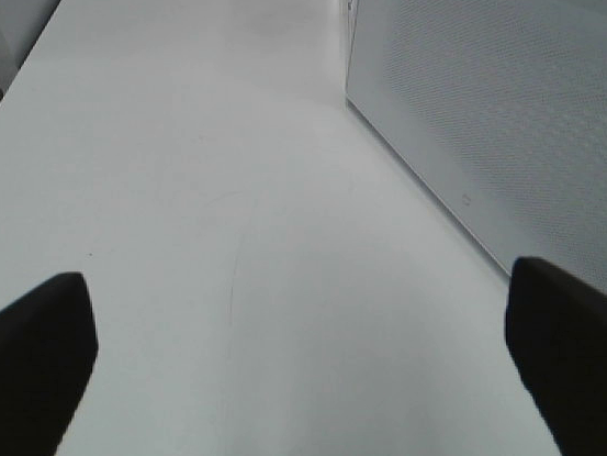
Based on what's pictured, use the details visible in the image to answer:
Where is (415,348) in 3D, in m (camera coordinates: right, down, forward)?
(0.079, 0.085, 0.390)

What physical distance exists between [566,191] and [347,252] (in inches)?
6.61

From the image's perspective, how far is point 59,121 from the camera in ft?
1.687

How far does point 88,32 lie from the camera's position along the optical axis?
23.75 inches

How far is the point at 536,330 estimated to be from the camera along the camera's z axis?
0.113 metres

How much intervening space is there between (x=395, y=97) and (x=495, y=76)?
123 millimetres

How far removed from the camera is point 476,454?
1.150 ft

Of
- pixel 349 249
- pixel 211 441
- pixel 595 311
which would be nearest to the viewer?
pixel 595 311

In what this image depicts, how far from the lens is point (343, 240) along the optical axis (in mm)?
443

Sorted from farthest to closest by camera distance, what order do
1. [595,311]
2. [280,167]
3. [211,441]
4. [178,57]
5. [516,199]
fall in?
[178,57], [280,167], [516,199], [211,441], [595,311]

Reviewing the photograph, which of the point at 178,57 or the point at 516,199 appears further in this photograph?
the point at 178,57

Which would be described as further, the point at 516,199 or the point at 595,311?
the point at 516,199

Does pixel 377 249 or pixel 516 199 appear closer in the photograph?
pixel 516 199

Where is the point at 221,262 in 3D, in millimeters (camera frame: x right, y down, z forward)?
(-64, 26, 426)

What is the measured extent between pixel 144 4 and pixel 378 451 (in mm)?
555

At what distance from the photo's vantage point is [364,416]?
0.361 m

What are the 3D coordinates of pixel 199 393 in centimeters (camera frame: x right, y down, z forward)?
(-6.8, 10.8, 36.5)

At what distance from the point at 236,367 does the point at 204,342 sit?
3.0 cm

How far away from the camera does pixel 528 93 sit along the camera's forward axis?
33.0 cm

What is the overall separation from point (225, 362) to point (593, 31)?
29.7cm

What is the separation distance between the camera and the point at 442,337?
0.396 m

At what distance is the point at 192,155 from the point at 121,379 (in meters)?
0.209

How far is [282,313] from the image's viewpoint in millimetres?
401
